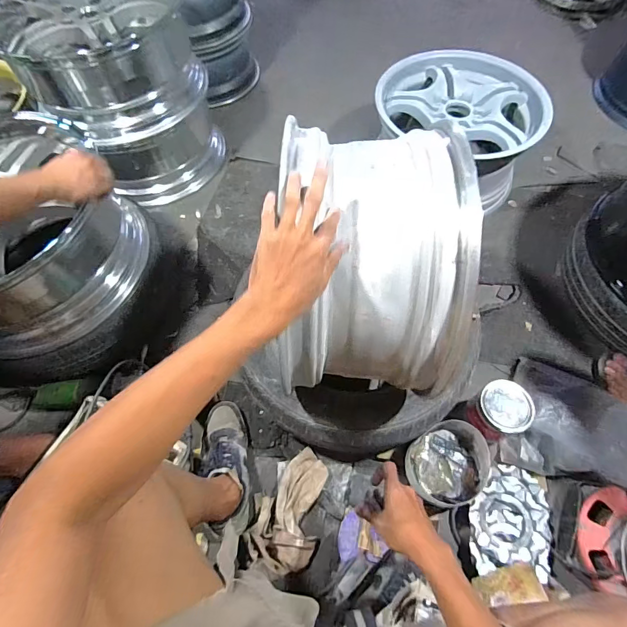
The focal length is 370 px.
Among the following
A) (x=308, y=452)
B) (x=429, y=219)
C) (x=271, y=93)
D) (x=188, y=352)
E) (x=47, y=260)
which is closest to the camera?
(x=188, y=352)

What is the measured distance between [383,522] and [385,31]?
207.0 cm

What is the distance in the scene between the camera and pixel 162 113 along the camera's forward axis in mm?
1078

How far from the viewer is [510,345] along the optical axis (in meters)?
0.922

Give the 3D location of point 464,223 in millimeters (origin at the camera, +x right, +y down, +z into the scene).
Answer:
(184, -110, 453)

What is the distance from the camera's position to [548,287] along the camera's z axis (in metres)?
0.981

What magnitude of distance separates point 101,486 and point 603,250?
1.066 meters

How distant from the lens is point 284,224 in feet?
1.345

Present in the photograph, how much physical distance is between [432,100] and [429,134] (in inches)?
24.54

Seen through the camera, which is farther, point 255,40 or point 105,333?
point 255,40

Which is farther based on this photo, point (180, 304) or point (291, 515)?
point (180, 304)

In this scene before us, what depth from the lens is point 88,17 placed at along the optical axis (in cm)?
91.2

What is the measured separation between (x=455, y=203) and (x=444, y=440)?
532 millimetres

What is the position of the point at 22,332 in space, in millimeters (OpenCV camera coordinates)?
(-595, 38, 759)

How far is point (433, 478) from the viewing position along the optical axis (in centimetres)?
74.7

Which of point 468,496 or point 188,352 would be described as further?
point 468,496

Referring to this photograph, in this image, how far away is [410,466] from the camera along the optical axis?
0.763 meters

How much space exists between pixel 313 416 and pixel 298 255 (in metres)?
0.398

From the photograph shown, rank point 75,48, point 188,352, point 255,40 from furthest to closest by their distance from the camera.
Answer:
point 255,40 > point 75,48 > point 188,352

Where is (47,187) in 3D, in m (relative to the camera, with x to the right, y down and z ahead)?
(-0.434, -0.206, 0.604)

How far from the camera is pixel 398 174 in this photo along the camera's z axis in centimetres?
49.1

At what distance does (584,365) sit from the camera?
886 millimetres

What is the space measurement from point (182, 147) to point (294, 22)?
113.0 cm
